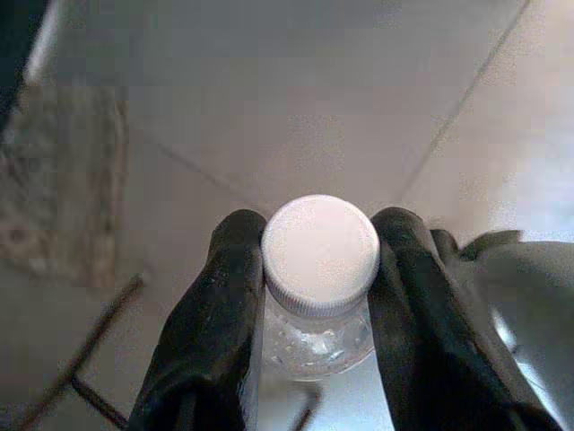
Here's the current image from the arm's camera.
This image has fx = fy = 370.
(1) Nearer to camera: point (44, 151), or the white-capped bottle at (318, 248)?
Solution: Between point (44, 151) and the white-capped bottle at (318, 248), the one closer to the camera is the white-capped bottle at (318, 248).
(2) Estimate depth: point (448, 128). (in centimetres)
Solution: The depth of point (448, 128) is 58.7 centimetres.
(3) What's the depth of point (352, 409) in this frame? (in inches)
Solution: Along the camera's viewing axis, point (352, 409) is 27.1 inches out.
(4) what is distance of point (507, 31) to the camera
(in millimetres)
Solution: Along the camera's viewing axis, point (507, 31) is 561 millimetres out.
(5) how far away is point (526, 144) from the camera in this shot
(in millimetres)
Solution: Looking through the camera, point (526, 144) is about 564 millimetres away.
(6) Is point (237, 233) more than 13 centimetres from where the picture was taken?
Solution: no
